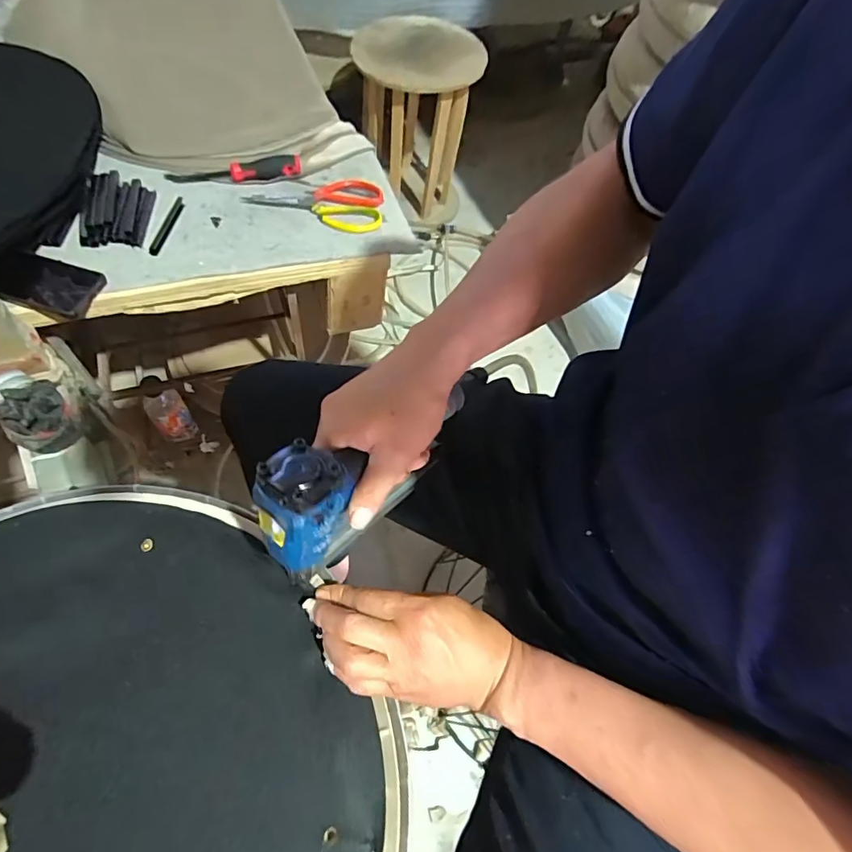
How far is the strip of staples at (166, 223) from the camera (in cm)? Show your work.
Edge pixels: (182, 199), (150, 255)
Physical size ≈ 8.9 cm
Apparent size = √((182 − 150)² + (255 − 199)²) = 64 px
Focal length ≈ 490 px
Distance = focal length × physical size / apparent size = 490 × 8.9 / 64 = 68.1 cm
